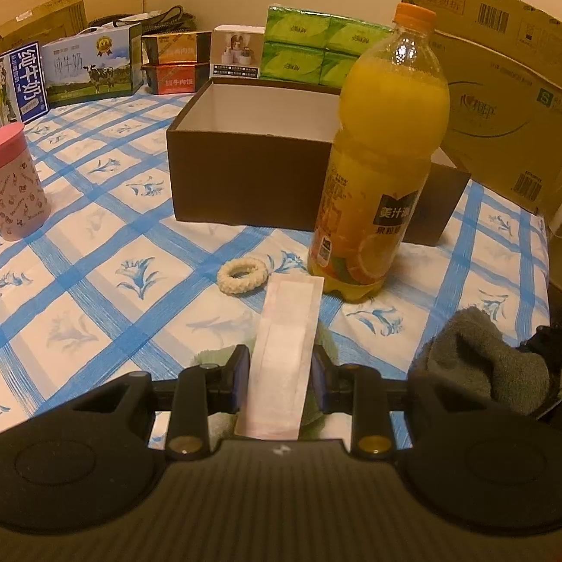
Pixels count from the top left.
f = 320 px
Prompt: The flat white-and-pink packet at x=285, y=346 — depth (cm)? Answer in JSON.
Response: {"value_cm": 15.0}

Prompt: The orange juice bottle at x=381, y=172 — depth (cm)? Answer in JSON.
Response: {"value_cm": 22.6}

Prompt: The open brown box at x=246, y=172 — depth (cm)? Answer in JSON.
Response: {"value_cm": 32.6}

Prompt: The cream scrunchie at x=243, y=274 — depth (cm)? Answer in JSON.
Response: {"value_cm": 33.1}

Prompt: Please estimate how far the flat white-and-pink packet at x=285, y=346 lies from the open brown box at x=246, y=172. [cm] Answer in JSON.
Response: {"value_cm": 22.8}

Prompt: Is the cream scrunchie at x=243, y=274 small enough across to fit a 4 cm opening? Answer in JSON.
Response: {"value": false}

